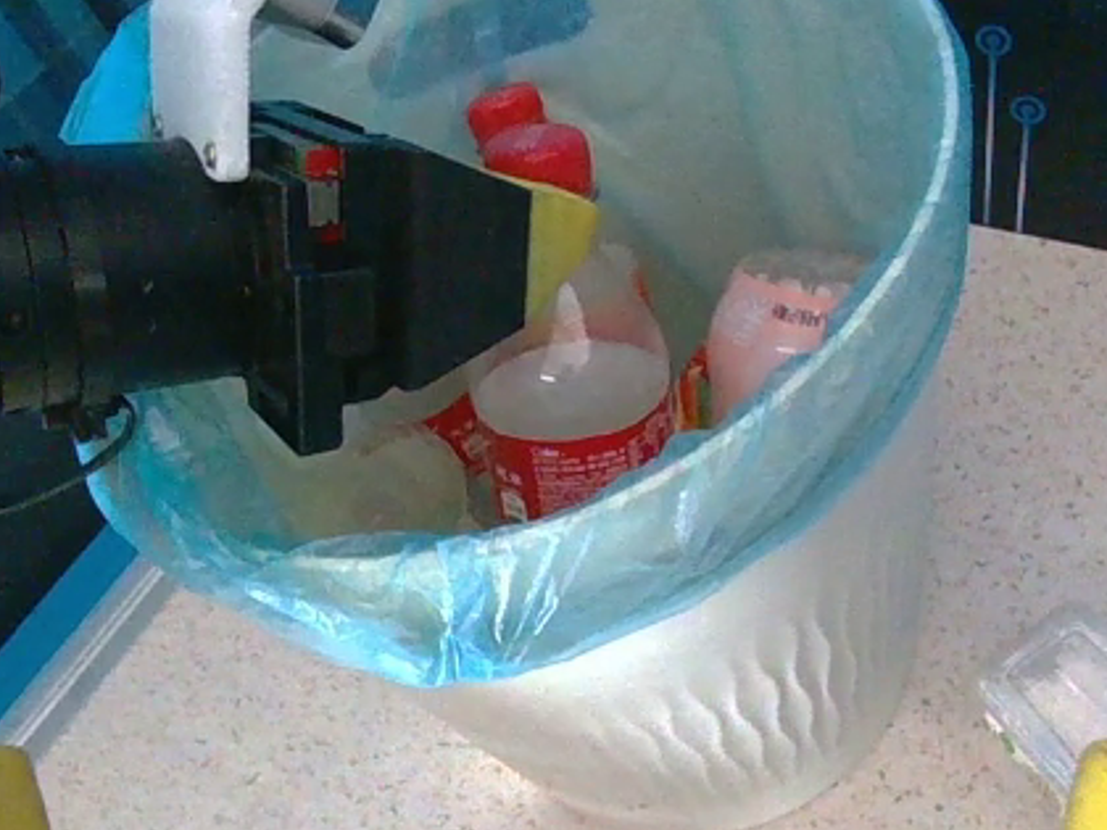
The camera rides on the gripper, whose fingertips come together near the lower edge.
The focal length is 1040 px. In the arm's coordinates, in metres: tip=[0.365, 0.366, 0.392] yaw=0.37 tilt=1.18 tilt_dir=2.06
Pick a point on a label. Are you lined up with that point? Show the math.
Label: pixel (541, 475)
Where the gripper would land if lowered straight down: below the picture
Error right in the picture ≈ -0.047 m
Error up in the picture ≈ 0.152 m
Picture right, in the arm's axes = (cos(yaw), sin(yaw)) = (cos(0.37), sin(0.37)) = (0.932, 0.362)
Picture up, in the arm's axes = (-sin(yaw), cos(yaw)) = (-0.362, 0.932)
Move = error right × picture right + error up × picture up = -0.047 × (0.932, 0.362) + 0.152 × (-0.362, 0.932) = (-0.099, 0.125) m
Goal = tip + move = (0.365, 0.366) + (-0.099, 0.125) = (0.266, 0.491) m
Length of the move = √((-0.099)² + 0.125²) = 0.159 m
Lined up (within 0.02 m)? 0.159 ≥ 0.02, so no
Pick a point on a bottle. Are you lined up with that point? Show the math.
Bottle: pixel (781, 299)
Where the gripper would land if lowered straight down: below the picture
Error right in the picture ≈ 0.033 m
Error up in the picture ≈ 0.208 m
Picture right, in the arm's axes = (cos(yaw), sin(yaw)) = (cos(0.37), sin(0.37)) = (0.932, 0.362)
Picture up, in the arm's axes = (-sin(yaw), cos(yaw)) = (-0.362, 0.932)
Move = error right × picture right + error up × picture up = 0.033 × (0.932, 0.362) + 0.208 × (-0.362, 0.932) = (-0.045, 0.206) m
Goal = tip + move = (0.365, 0.366) + (-0.045, 0.206) = (0.320, 0.572) m
Length of the move = √((-0.045)² + 0.206²) = 0.211 m
Lined up (within 0.02 m)? 0.211 ≥ 0.02, so no
